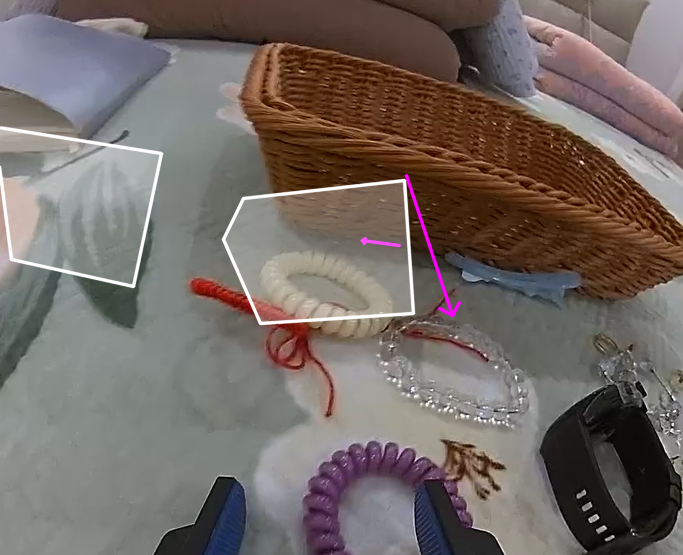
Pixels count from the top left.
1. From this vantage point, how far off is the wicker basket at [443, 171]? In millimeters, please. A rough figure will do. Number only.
176
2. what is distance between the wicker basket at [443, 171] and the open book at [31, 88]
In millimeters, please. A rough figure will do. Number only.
263
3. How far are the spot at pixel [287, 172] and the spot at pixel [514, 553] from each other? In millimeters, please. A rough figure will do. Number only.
173
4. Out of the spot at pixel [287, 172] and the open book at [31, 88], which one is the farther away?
open book at [31, 88]
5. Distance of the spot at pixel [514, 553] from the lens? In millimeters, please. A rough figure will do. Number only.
123
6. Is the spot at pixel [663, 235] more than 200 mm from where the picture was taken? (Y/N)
Y
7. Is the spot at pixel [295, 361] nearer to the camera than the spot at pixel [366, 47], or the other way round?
spot at pixel [295, 361]
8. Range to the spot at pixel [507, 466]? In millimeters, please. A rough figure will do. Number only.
151
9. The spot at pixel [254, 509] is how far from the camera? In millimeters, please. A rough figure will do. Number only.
117
